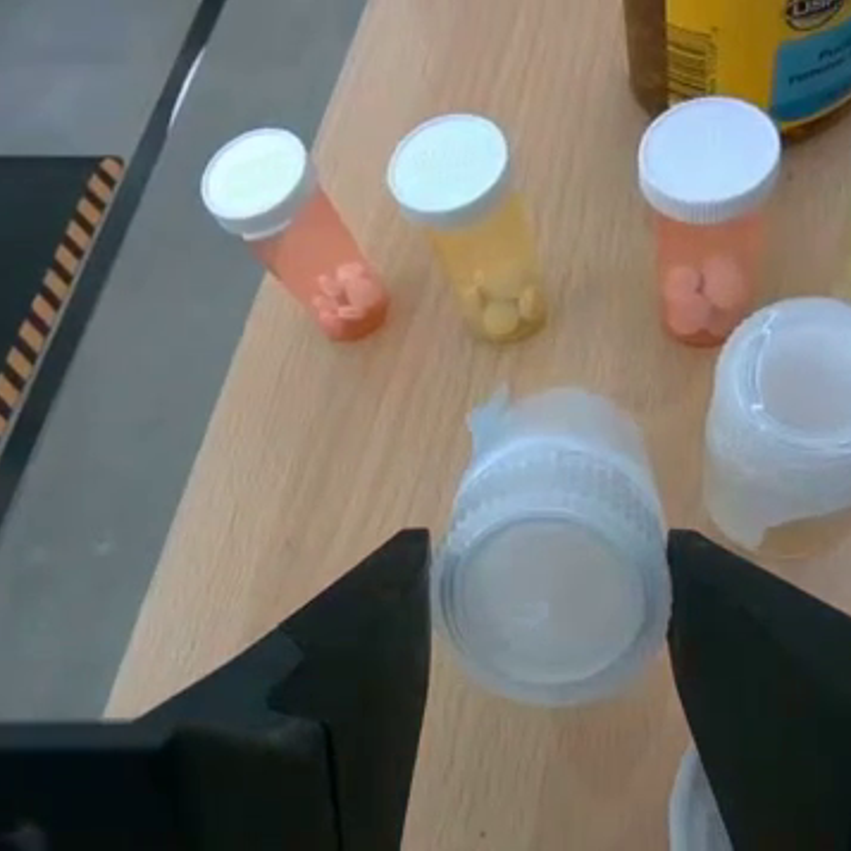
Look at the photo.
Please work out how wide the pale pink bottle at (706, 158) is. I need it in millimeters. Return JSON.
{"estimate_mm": 21}
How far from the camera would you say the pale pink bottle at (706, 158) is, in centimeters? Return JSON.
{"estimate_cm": 14.6}
